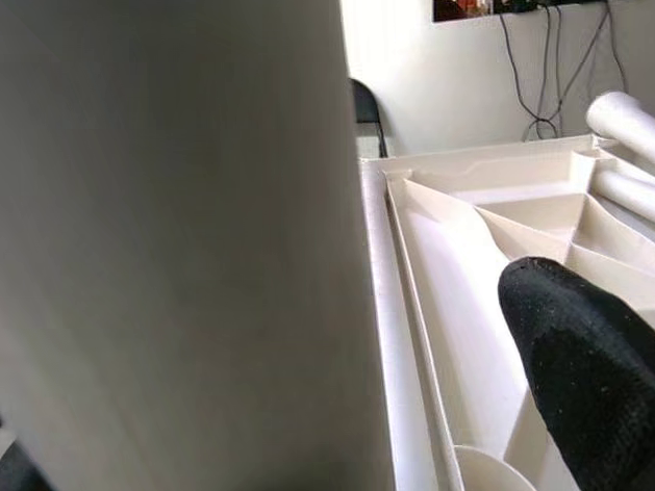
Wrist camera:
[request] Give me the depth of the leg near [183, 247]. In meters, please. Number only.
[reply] 0.053
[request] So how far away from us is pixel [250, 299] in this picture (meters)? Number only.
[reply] 0.058
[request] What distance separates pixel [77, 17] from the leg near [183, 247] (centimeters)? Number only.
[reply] 2.8
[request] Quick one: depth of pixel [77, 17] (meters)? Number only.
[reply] 0.046
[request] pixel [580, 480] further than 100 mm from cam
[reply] no
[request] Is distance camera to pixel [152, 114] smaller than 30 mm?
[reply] no
